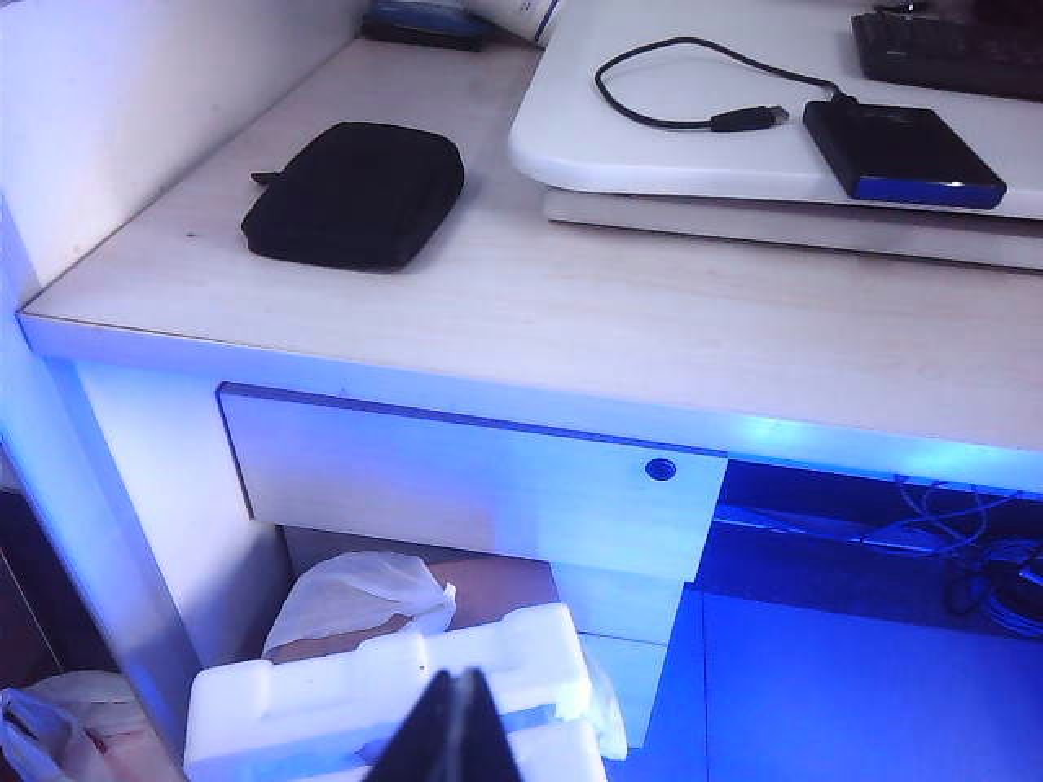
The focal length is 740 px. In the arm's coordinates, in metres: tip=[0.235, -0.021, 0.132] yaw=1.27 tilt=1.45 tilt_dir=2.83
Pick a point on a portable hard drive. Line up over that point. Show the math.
Portable hard drive: at (902, 153)
Spot straight below the gripper: below the image
Error right in the image ~ 0.211 m
Error up in the image ~ 0.357 m
Image right, in the arm's axes = (cos(yaw), sin(yaw)) = (cos(1.27), sin(1.27)) = (0.296, 0.955)
Image up, in the arm's axes = (-sin(yaw), cos(yaw)) = (-0.955, 0.296)
Move = error right * image right + error up * image up = 0.211 * (0.296, 0.955) + 0.357 * (-0.955, 0.296) = (-0.278, 0.307) m
Goal = tip + move = (0.235, -0.021) + (-0.278, 0.307) = (-0.043, 0.286) m
Distance to move = sqrt((-0.278)**2 + 0.307**2) = 0.414 m
Lined up before moving (within 0.02 m)? 0.414 >= 0.02, so no
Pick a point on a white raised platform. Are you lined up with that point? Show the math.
White raised platform: at (685, 157)
Spot straight below the gripper: below the image
Error right in the image ~ 0.095 m
Error up in the image ~ 0.372 m
Image right, in the arm's axes = (cos(yaw), sin(yaw)) = (cos(1.27), sin(1.27)) = (0.296, 0.955)
Image up, in the arm's axes = (-sin(yaw), cos(yaw)) = (-0.955, 0.296)
Move = error right * image right + error up * image up = 0.095 * (0.296, 0.955) + 0.372 * (-0.955, 0.296) = (-0.327, 0.201) m
Goal = tip + move = (0.235, -0.021) + (-0.327, 0.201) = (-0.092, 0.180) m
Distance to move = sqrt((-0.327)**2 + 0.201**2) = 0.384 m
Lined up (within 0.02 m)? 0.384 >= 0.02, so no
